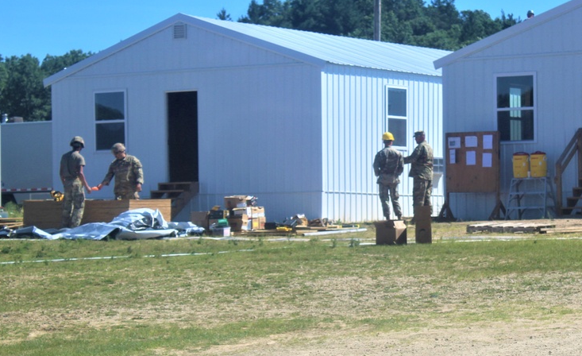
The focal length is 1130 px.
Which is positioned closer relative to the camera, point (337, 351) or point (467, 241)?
point (337, 351)

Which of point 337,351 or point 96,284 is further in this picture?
point 96,284

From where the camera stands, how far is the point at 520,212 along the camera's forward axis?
23582 millimetres

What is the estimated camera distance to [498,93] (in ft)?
79.4

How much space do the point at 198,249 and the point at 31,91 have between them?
6330 cm

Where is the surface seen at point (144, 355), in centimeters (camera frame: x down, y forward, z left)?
(155, 987, 127)

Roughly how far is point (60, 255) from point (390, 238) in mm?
5065

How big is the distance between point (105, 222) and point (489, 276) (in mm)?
9782

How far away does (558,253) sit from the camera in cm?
1492

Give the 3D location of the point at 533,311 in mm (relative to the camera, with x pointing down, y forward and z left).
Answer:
(1293, 10941, -2354)

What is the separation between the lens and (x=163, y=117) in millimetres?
26389

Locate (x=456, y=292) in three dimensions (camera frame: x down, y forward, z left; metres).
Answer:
(1.27, 12.54, -1.84)

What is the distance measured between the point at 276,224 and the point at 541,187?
5.54 meters

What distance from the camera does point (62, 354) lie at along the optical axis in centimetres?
1011

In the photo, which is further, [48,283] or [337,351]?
[48,283]

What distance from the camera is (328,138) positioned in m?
24.6

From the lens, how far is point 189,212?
2591 centimetres

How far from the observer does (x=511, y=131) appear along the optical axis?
24.1m

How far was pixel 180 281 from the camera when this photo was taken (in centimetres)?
1410

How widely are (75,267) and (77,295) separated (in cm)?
238

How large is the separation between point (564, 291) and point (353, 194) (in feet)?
43.7

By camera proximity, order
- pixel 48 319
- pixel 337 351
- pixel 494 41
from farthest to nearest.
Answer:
1. pixel 494 41
2. pixel 48 319
3. pixel 337 351

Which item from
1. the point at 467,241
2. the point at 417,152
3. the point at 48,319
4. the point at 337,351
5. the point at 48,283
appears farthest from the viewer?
the point at 417,152
